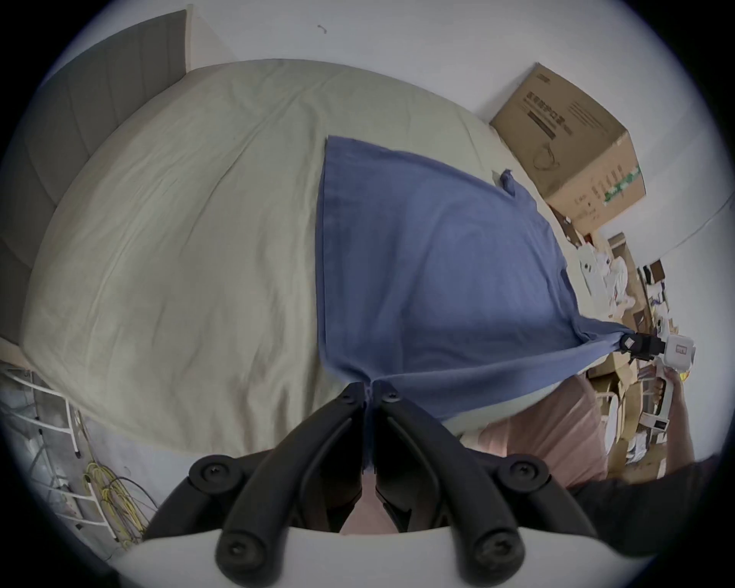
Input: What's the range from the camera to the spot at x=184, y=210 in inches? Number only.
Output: 7.9
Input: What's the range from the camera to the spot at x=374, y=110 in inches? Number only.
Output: 16.1
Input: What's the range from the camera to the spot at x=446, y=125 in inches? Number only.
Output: 20.2
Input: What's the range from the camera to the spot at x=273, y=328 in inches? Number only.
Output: 7.8
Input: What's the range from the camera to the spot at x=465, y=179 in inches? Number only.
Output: 15.6
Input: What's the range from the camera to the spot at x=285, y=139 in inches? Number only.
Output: 11.3
